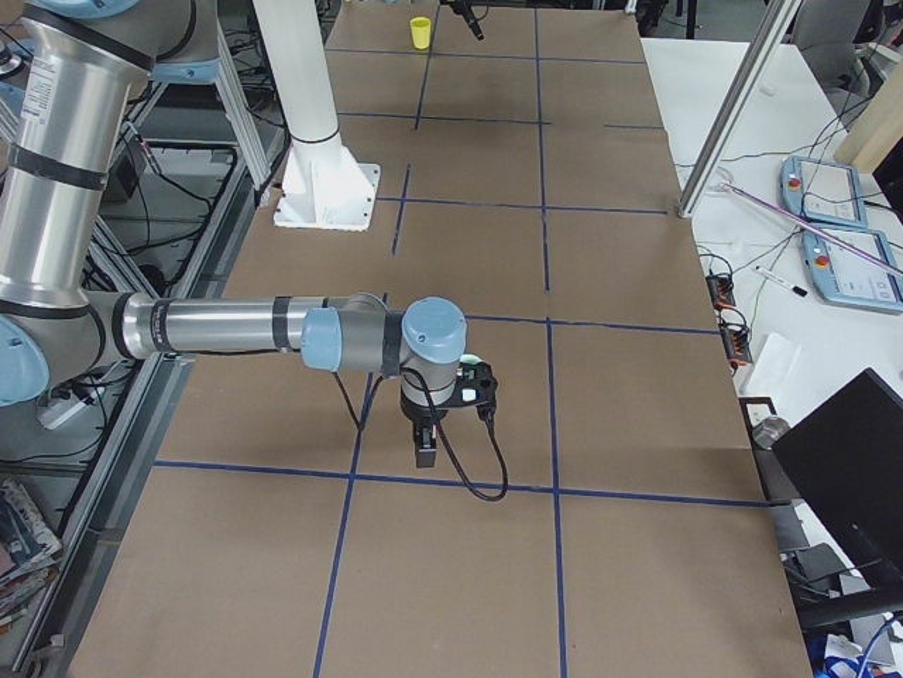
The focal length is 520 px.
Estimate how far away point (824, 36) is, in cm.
238.6
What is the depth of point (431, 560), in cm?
93.7
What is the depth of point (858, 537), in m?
0.867
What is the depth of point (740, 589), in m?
0.910
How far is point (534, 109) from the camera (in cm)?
174.4
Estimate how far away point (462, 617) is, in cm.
88.4
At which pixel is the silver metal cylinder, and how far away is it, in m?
(769, 430), 1.098 m
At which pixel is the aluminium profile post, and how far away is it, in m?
(776, 28), 1.019 m
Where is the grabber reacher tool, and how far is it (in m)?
(761, 201), 1.636 m
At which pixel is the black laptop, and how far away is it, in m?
(845, 456), 0.825 m
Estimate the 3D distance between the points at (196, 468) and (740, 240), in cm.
152.4
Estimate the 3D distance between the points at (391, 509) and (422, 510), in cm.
5.9
